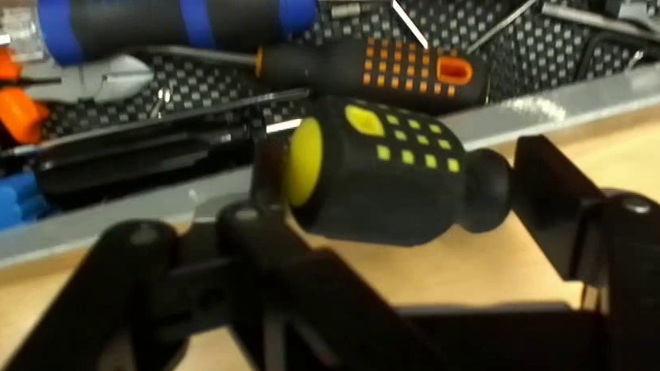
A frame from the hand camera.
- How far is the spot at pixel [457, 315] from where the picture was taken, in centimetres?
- Around 9.6 centimetres.
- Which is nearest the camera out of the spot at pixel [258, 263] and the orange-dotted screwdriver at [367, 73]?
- The spot at pixel [258, 263] sits closer.
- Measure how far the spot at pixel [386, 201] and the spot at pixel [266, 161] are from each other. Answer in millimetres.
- Somewhere around 32 millimetres.
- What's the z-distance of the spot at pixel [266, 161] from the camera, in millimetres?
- I'd estimate 150 millimetres.
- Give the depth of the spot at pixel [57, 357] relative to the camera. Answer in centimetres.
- The depth is 8.4 centimetres.
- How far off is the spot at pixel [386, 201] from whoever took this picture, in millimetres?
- Somewhere near 147 millimetres.
